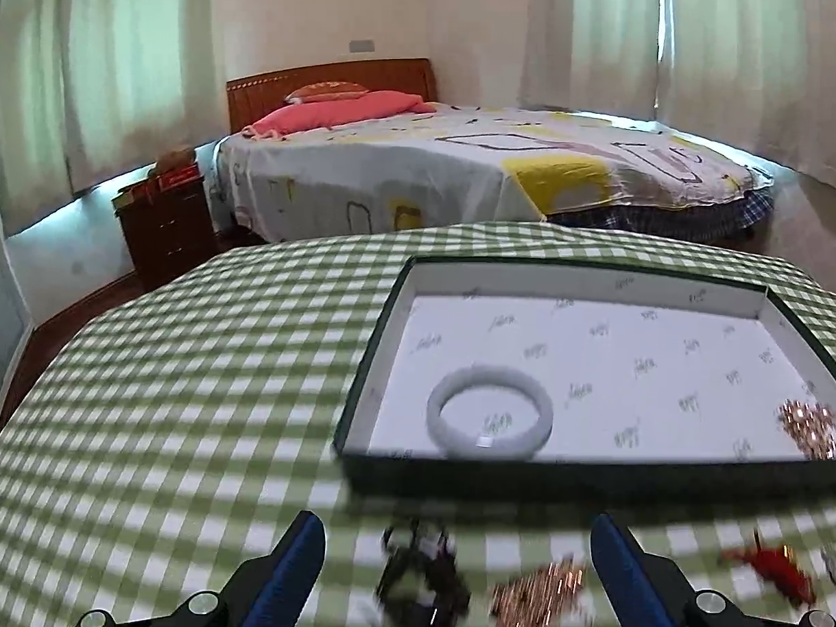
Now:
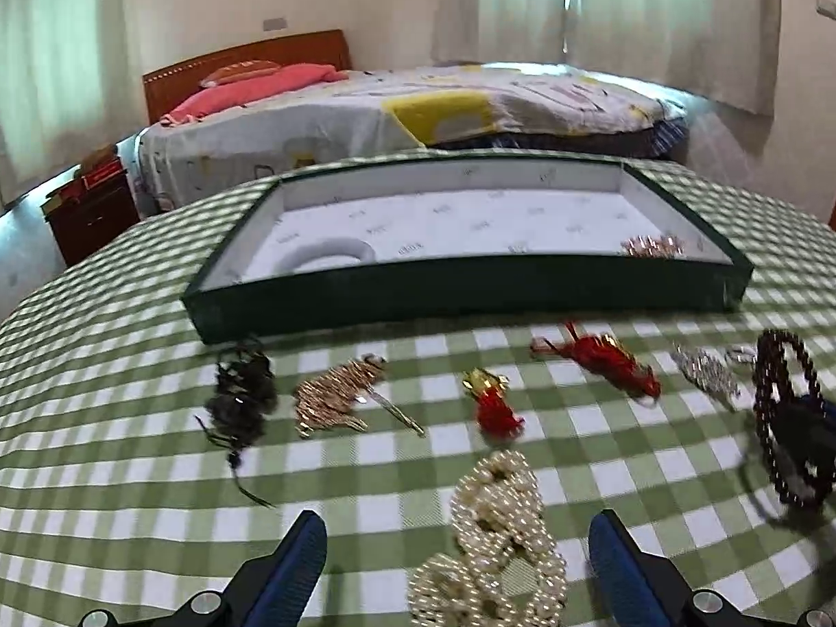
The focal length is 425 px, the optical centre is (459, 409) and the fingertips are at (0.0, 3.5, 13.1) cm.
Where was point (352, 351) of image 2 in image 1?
[546, 544]
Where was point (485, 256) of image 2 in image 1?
[686, 464]
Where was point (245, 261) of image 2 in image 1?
[386, 374]
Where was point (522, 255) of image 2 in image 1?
[719, 463]
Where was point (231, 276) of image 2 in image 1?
[374, 398]
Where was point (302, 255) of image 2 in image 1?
[457, 382]
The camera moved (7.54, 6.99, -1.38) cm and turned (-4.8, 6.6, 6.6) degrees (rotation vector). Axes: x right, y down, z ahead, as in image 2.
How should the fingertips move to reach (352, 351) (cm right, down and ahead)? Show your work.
In image 1: (546, 544)
Lens distortion: small
Corrected for the turn = (546, 544) rotated by (4.8, -6.6, -6.6) degrees = (507, 496)
Shift in x = 507 − 352 = 155 px
Pixels from centre = 507 − 459 = 48 px
Depth = (focal length × move right − pixels from centre × move ahead) ÷ shift = (425 × 7.54 − 48 × (-1.38)) ÷ 155 = (3204.5 − (-66.24)) ÷ 155 = 3270.74 ÷ 155 = 21.1 cm
Right of the camera ≈ -5.5 cm
Down from the camera ≈ -3.0 cm
Offset = (right, down, depth) − fingertips = (-5.5, -3.0, 21.1) − (0.0, 3.5, 13.1) = (-5.5, -6.5, 8.0) cm
Between the fingers? no
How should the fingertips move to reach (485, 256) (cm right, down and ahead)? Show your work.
In image 1: (686, 464)
Lens distortion: too large to triangulate
Depth ≈ 19.0 cm
Right of the camera ≈ 1.2 cm
Down from the camera ≈ -7.2 cm
Offset = (right, down, depth) − fingertips = (1.2, -7.2, 19.0) − (0.0, 3.5, 13.1) = (1.2, -10.7, 5.9) cm
Between the fingers? no
